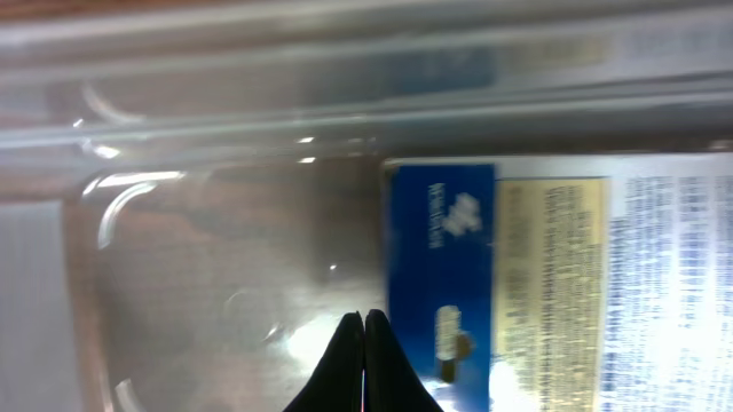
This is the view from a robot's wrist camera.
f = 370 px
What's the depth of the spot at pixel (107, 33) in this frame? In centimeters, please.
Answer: 13.7 centimeters
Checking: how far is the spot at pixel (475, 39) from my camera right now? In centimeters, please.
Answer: 12.6 centimeters
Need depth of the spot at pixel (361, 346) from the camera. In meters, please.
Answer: 0.077 meters
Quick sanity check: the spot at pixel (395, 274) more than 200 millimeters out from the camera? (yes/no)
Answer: no
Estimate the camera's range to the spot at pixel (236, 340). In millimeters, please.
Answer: 144 millimeters
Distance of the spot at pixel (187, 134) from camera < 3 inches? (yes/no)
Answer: no
